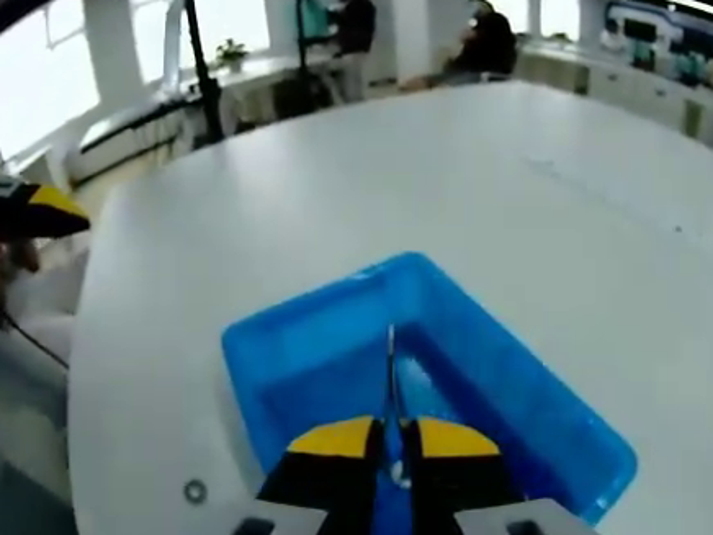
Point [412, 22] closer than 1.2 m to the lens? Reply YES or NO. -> NO.
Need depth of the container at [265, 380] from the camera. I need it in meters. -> Approximately 0.194 m.
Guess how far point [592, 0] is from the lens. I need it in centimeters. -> Approximately 319.0 cm.
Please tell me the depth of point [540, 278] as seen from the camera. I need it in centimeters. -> Approximately 24.5 cm.
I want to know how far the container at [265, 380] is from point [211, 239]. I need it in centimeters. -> Approximately 20.4 cm.
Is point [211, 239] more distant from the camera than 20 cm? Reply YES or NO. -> YES.
